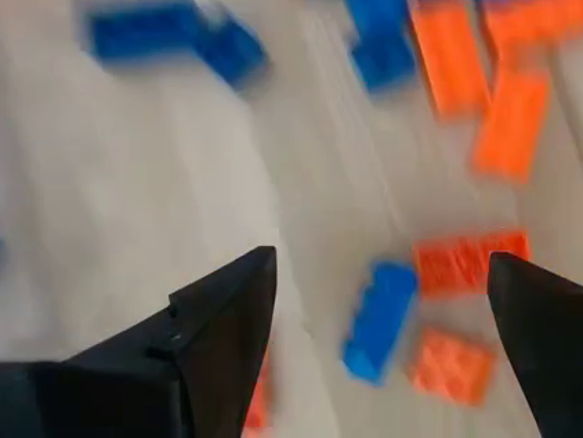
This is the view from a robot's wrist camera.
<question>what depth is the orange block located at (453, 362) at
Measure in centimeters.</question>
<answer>24.6 centimeters</answer>
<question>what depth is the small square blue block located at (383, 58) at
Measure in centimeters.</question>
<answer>26.0 centimeters</answer>
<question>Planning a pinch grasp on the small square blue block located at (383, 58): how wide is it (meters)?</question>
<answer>0.032 meters</answer>
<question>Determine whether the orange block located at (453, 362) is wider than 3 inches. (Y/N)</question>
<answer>N</answer>
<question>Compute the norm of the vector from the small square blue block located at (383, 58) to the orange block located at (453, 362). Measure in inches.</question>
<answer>6.9 inches</answer>
